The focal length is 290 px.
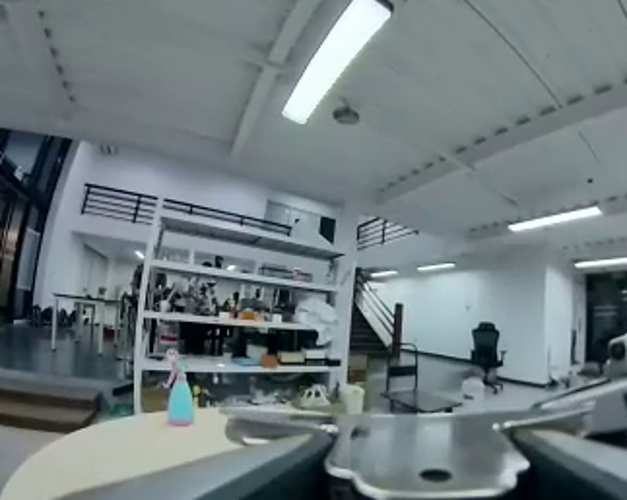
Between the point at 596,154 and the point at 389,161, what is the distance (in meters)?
2.13

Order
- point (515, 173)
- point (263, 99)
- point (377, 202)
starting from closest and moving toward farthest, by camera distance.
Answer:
1. point (263, 99)
2. point (515, 173)
3. point (377, 202)

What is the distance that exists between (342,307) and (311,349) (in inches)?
26.76

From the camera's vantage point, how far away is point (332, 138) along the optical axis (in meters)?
2.88

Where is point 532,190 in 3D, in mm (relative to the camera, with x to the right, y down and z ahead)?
(2530, -805, 2828)

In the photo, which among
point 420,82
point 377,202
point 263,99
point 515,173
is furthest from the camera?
point 377,202

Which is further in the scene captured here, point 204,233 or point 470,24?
point 204,233

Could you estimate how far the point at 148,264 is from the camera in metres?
2.46

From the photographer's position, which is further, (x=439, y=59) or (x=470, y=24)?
(x=439, y=59)

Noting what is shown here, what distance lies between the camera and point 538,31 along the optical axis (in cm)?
120.4

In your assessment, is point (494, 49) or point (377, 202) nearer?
point (494, 49)

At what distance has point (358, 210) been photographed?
12.428 feet

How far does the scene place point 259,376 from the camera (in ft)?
9.54

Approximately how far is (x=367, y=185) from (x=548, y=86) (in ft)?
7.96

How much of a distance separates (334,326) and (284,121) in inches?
79.51

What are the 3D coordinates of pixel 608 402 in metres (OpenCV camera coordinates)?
(0.182, 0.097, 0.107)

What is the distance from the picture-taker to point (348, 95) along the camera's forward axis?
226.8 centimetres

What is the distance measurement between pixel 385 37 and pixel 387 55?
0.470ft

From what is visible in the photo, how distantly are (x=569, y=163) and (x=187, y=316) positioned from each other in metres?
3.85

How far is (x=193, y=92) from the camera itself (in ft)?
8.05

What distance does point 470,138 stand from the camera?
2.37 m

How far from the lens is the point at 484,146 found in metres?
2.31

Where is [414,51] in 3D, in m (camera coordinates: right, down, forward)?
(0.565, -1.328, 1.689)
